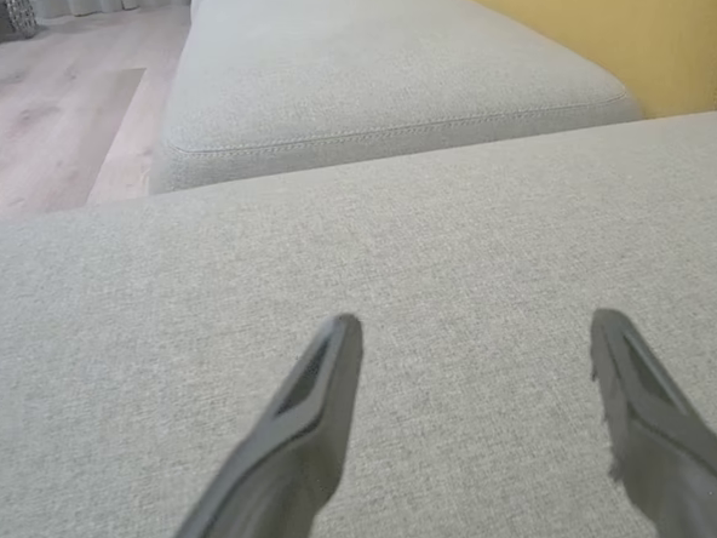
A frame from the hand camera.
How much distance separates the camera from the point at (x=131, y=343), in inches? Roughly 11 inches.
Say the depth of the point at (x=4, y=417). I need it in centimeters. Roughly 25 centimeters.
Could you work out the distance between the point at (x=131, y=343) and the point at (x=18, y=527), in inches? Roughly 3 inches.
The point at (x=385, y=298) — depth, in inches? Roughly 11 inches.
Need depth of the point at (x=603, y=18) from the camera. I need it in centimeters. Roughly 78 centimeters.
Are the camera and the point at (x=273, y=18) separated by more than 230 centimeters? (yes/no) No.
